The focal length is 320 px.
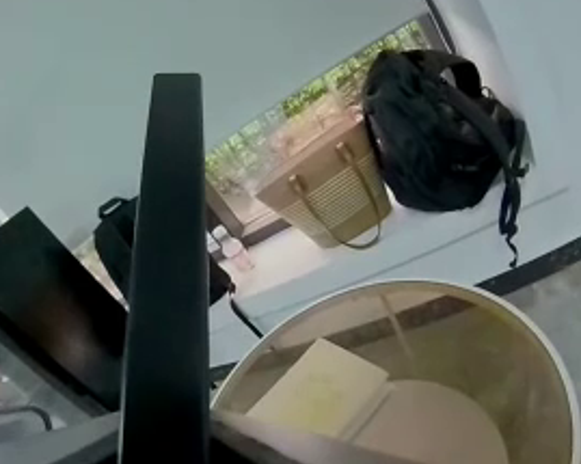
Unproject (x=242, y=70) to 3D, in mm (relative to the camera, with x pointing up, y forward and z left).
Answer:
(465, 888, 114)

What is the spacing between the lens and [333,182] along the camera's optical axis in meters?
0.897

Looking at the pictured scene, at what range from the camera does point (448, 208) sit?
837 mm

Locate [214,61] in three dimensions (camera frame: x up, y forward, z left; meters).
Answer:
(0.496, 0.871, 0.192)

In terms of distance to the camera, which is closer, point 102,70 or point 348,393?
point 348,393

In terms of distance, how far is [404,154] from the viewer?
2.300 ft

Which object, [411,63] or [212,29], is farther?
[212,29]

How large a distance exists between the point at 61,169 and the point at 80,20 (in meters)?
0.560

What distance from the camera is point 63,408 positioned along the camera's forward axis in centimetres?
77.0

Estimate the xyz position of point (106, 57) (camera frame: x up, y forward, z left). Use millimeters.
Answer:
(566, 838, 532)

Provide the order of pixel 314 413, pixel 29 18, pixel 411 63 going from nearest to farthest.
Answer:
pixel 314 413, pixel 411 63, pixel 29 18

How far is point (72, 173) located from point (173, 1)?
723 millimetres

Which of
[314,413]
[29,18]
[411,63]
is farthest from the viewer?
[29,18]

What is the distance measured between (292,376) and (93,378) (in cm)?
72.0

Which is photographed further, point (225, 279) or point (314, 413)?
point (225, 279)

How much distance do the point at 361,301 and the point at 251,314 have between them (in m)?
0.469

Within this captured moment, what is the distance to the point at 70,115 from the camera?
922 mm

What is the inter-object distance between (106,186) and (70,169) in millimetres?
168

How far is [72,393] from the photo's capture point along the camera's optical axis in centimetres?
74.8

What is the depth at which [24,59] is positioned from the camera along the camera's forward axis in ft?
2.636

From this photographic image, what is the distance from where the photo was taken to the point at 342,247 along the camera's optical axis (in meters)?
0.985

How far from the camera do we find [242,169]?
1257mm

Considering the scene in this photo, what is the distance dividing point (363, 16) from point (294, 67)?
23.3 centimetres
